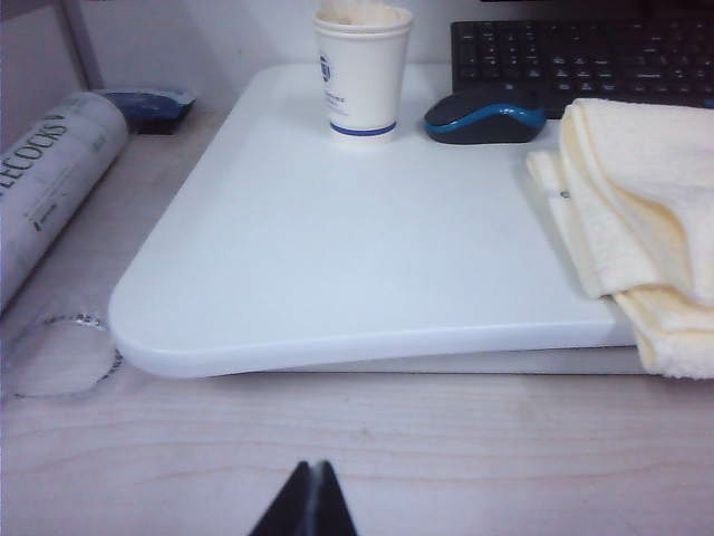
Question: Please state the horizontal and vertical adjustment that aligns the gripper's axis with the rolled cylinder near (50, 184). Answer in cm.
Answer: The gripper should go 22.7cm to the left and 4.8cm down.

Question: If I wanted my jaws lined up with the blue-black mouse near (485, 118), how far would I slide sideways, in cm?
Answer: 9.8cm to the right, approximately.

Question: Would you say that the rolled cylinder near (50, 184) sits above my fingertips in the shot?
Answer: Yes.

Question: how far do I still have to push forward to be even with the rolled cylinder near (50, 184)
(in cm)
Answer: 29.2cm from the fingertips.

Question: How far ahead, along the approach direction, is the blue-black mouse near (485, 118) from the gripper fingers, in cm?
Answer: Something like 33.5cm.

